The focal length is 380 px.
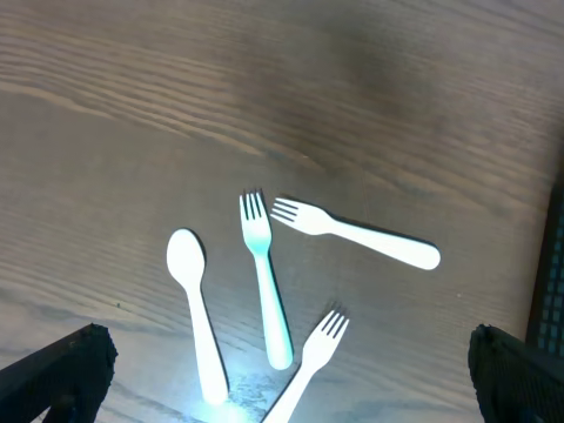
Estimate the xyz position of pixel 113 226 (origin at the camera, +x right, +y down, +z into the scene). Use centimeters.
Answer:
(-16.1, 1.4, 36.6)

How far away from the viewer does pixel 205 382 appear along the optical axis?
0.342 metres

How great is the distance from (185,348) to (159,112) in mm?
228

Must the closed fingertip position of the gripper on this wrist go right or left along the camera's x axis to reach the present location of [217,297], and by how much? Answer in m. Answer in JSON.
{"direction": "left", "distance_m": 0.059}

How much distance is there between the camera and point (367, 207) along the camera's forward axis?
362mm

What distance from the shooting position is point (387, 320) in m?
0.347

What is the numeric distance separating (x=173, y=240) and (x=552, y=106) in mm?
393

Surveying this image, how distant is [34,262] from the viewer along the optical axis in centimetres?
36.3

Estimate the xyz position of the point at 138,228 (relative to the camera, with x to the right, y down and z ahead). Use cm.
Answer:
(-13.7, 1.6, 36.5)

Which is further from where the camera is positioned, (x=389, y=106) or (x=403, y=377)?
(x=389, y=106)

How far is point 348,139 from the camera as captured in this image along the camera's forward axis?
371 mm

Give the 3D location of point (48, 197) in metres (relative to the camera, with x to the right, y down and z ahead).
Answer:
(-0.226, -0.013, 0.371)

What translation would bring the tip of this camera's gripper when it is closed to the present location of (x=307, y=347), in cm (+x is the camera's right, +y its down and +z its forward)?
(2.2, 8.9, 24.8)

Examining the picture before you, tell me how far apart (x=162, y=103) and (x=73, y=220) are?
5.60 inches

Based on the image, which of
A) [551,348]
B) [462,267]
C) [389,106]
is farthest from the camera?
[389,106]

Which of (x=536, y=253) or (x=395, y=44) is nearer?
(x=536, y=253)

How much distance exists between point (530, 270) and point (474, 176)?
0.101 meters

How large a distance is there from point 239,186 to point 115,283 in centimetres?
14.7

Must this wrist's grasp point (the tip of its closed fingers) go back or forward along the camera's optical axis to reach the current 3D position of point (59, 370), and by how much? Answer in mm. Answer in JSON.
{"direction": "back", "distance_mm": 17}

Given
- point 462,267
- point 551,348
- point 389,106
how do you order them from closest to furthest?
point 551,348 < point 462,267 < point 389,106

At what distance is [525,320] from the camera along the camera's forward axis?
1.130ft

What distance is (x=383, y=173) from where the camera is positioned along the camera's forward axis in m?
0.366

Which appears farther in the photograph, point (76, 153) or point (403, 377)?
point (76, 153)

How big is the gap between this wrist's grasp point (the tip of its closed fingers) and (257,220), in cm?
26.6

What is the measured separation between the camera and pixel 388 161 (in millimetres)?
367

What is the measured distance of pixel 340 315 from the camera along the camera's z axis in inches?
13.72

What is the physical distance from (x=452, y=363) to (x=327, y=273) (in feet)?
0.456
